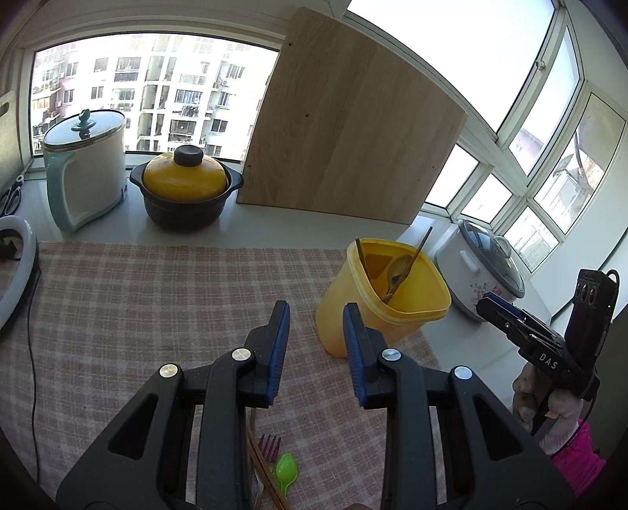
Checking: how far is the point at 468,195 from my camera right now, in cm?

Approximately 92.4 centimetres.

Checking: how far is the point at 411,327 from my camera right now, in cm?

Approximately 26.5 centimetres.

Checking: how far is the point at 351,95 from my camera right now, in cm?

Approximately 40.6 centimetres.

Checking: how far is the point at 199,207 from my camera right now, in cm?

Approximately 32.7 centimetres.

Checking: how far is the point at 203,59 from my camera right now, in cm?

Approximately 34.0 centimetres.

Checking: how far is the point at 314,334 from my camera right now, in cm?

Approximately 33.2 centimetres.

